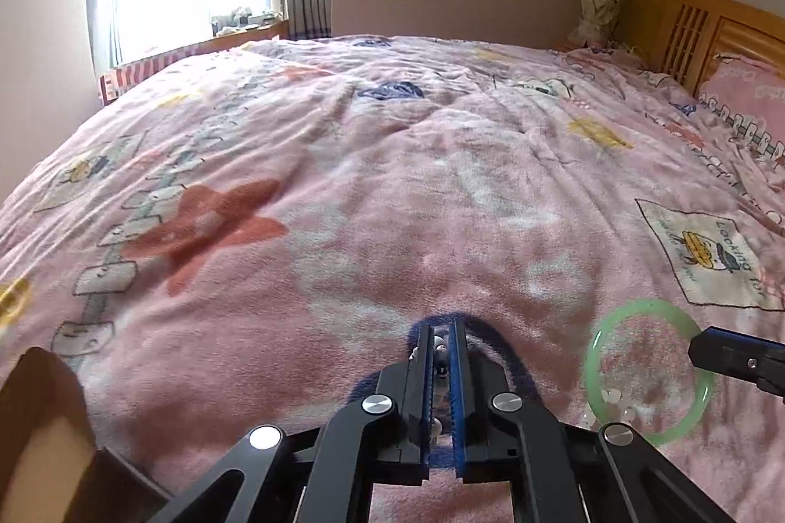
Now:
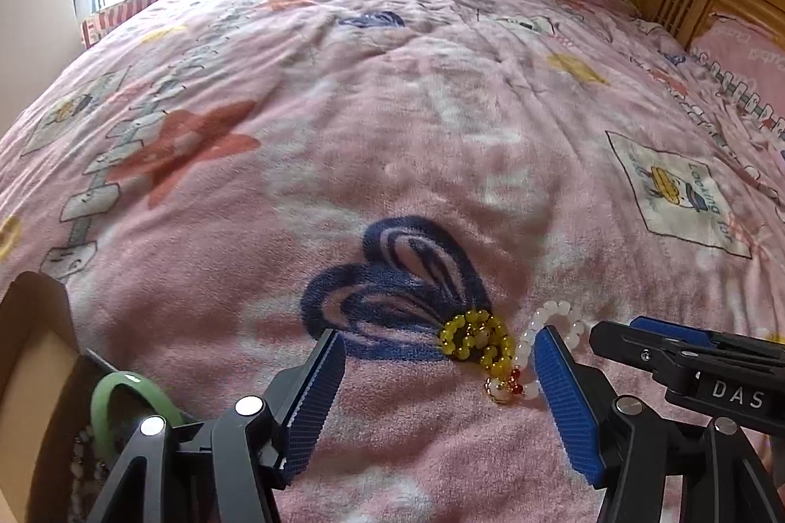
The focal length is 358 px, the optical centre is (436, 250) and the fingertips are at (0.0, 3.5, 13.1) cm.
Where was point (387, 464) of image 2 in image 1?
out of view
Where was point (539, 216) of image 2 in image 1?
[585, 303]
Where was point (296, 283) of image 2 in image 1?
[339, 389]
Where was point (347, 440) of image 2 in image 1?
out of view
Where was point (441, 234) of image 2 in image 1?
[488, 331]
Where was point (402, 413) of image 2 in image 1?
[460, 520]
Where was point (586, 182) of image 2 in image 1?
[626, 260]
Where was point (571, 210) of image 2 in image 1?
[614, 292]
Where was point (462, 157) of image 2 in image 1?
[501, 244]
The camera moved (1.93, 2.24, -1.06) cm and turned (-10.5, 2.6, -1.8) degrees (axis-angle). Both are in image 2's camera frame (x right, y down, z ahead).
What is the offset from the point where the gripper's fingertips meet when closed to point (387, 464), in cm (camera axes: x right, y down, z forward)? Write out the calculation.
In image 1: out of view, so can't triangulate
Estimated depth ≈ 16.0 cm
Right of the camera ≈ -2.6 cm
Down from the camera ≈ 11.1 cm
Offset = (right, down, depth) − fingertips = (-2.6, 11.1, 16.0) − (0.0, 3.5, 13.1) = (-2.6, 7.6, 2.9) cm
Between the fingers? no
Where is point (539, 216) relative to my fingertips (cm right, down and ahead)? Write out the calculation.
In image 1: (585, 303)
Lens distortion: too large to triangulate
Estimated depth ≈ 27.6 cm
Right of the camera ≈ 8.2 cm
Down from the camera ≈ -2.7 cm
Offset = (right, down, depth) − fingertips = (8.2, -2.7, 27.6) − (0.0, 3.5, 13.1) = (8.2, -6.2, 14.5) cm
Between the fingers? no
